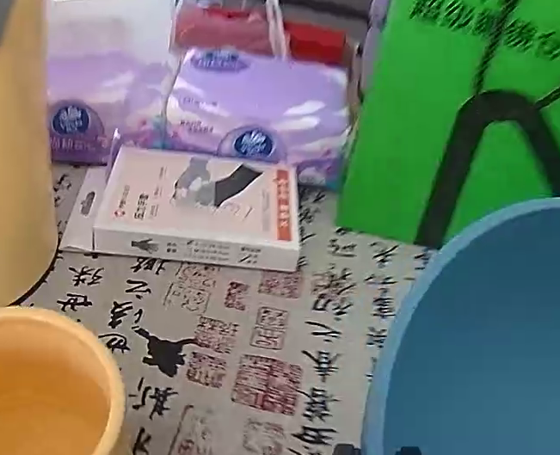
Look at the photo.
Checking: how far is the spot at (390, 263) from my camera right now?
A: 17.3 inches
B: 10.3 inches
A: 17.3 inches
Checking: how far is the spot at (433, 126) from my camera right now?
A: 16.1 inches
B: 24.2 inches
A: 16.1 inches
Checking: how far is the spot at (476, 33) from my camera right now?
A: 8.7 inches
B: 14.5 inches
C: 5.2 inches
B: 14.5 inches
Checking: how far is the spot at (130, 35) from my camera right now?
A: 17.9 inches
B: 144.3 inches
C: 72.0 inches
D: 35.9 inches
A: 17.9 inches
Checking: how far is the spot at (95, 83) from my camera right now?
A: 17.7 inches
B: 63.3 inches
C: 33.4 inches
D: 119.8 inches
A: 17.7 inches
Checking: how far is the spot at (116, 429) from my camera right now?
A: 5.5 inches
B: 8.7 inches
B: 8.7 inches
